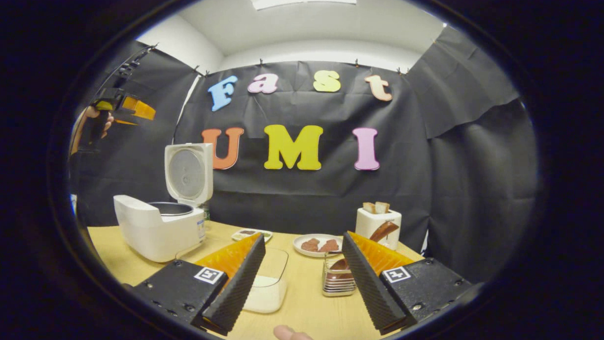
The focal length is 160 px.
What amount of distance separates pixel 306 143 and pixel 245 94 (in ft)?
2.057

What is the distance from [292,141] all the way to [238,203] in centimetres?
55.9

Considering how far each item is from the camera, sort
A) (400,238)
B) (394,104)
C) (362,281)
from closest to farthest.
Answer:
1. (362,281)
2. (400,238)
3. (394,104)

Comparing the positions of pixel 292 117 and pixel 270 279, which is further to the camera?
pixel 292 117

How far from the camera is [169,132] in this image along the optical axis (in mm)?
853

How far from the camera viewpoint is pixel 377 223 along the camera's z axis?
43.7 cm

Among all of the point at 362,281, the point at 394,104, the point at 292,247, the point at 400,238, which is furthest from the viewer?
the point at 394,104

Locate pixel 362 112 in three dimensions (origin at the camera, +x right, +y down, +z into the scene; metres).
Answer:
(0.402, -0.437, 0.941)

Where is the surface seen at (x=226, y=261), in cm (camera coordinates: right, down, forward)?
(-5.4, 7.3, 8.5)

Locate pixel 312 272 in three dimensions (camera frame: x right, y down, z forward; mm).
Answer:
(30, 316, 347)

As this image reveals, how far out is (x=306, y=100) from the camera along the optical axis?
38.23 inches

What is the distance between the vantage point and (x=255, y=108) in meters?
0.971

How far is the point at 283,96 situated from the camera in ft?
3.236

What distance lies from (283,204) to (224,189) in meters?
0.409

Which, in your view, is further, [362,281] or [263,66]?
[263,66]

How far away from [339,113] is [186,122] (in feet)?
3.886

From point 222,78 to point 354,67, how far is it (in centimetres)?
112.4

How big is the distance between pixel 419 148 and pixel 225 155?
129.3cm

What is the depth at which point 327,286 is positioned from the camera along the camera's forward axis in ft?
0.742

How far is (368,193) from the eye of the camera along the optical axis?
895 mm

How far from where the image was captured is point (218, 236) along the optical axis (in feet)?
1.828

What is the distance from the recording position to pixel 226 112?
0.960 metres

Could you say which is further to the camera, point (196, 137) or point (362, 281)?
point (196, 137)
